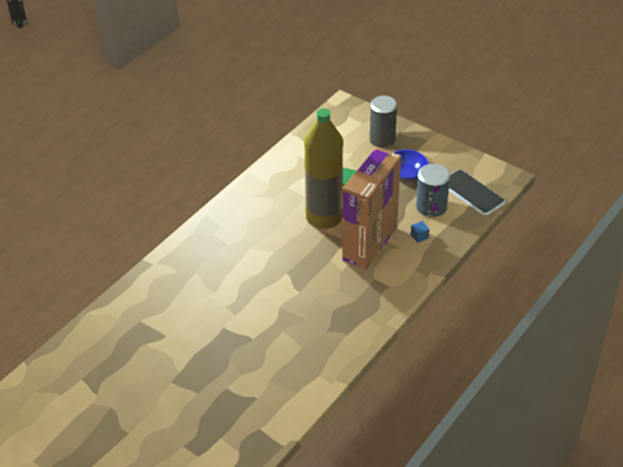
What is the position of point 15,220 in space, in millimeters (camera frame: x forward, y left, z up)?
(3993, 1046, 46)

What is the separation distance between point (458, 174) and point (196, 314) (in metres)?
0.753

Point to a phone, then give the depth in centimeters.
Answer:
(474, 193), 271.4 centimeters

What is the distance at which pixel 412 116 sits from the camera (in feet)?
14.377

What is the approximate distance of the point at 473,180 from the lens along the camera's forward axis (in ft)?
9.009

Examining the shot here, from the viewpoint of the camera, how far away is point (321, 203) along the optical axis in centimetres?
258.9

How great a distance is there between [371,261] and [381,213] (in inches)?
4.80

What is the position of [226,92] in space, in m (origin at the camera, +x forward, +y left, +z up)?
(4.501, 0.339, 0.560)

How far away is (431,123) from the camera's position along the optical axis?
435.1 cm

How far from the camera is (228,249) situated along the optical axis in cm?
260.0

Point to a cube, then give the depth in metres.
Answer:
(420, 232), 2.589 metres

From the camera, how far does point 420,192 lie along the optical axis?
2631mm

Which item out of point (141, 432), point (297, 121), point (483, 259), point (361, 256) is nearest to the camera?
point (141, 432)

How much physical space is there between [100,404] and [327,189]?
0.696 metres

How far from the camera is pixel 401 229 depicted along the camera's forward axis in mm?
2641

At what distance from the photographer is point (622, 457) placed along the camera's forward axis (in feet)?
10.687

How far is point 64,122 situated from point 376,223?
7.290 feet

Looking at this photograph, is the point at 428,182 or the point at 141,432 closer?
the point at 141,432

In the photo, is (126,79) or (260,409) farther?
(126,79)
